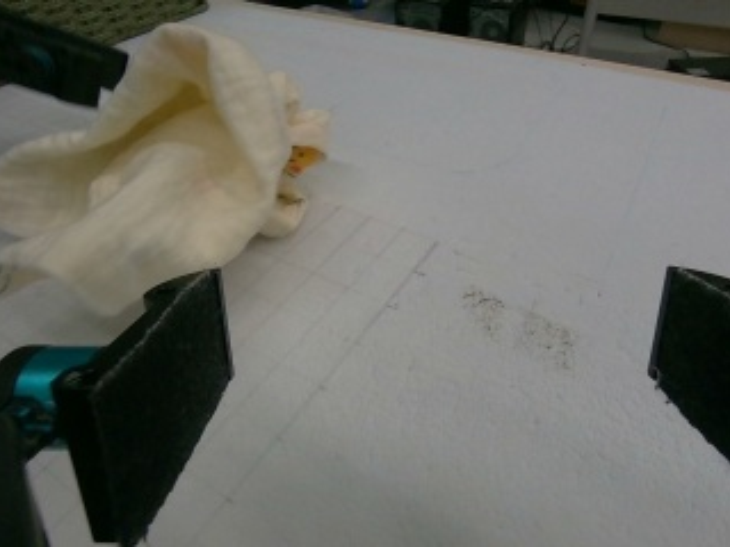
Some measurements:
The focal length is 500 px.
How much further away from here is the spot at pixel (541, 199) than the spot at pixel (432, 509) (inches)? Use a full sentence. The extra depth of the spot at pixel (541, 199) over the spot at pixel (432, 509) is 4.4 inches.
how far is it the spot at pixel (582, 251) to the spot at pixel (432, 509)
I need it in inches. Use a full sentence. A straight line from the spot at pixel (582, 251) to the spot at pixel (432, 509) would be 5.6 inches long.
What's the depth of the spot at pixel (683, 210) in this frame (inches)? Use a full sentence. The z-distance from the camera to the spot at pixel (683, 210) is 9.7 inches.
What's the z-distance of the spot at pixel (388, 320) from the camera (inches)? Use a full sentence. The spot at pixel (388, 320) is at a depth of 8.1 inches.
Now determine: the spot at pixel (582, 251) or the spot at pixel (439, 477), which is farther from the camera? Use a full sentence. Between the spot at pixel (582, 251) and the spot at pixel (439, 477), the one lying at greater depth is the spot at pixel (582, 251).
